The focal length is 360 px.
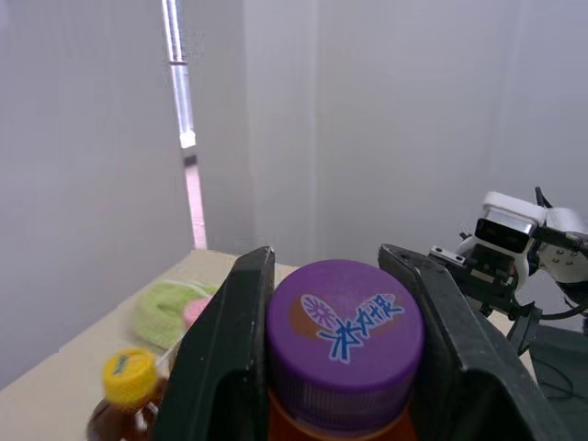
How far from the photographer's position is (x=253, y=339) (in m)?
0.061

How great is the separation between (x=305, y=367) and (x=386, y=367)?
1.4cm

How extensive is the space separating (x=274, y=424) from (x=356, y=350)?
0.024 m

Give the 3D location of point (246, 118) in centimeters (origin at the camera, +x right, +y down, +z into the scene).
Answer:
(-12.5, -25.9, 92.5)

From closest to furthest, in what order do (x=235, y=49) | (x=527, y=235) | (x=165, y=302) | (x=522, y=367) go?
(x=522, y=367)
(x=527, y=235)
(x=165, y=302)
(x=235, y=49)

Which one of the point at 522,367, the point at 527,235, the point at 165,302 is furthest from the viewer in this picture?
the point at 165,302

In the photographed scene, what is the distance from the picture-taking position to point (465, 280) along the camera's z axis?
0.298 metres

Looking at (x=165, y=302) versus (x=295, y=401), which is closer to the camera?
(x=295, y=401)

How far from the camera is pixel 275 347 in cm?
6.4

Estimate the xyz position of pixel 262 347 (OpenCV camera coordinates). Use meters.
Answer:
(-0.006, 0.023, 0.065)

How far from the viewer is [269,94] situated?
0.959 meters

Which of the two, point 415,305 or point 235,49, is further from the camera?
point 235,49

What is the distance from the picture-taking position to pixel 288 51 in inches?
38.10

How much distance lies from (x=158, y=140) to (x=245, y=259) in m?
0.838

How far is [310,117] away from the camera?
3.669ft

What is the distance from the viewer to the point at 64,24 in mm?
616

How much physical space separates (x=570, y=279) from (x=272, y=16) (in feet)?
2.816

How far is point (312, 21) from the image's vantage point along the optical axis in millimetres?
1022

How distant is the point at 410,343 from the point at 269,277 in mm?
34

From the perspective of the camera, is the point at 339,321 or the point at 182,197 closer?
the point at 339,321

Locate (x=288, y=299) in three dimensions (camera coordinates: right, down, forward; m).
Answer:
(-0.002, 0.016, 0.073)

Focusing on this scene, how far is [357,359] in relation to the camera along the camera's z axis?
61 millimetres

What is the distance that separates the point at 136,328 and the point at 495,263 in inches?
22.74
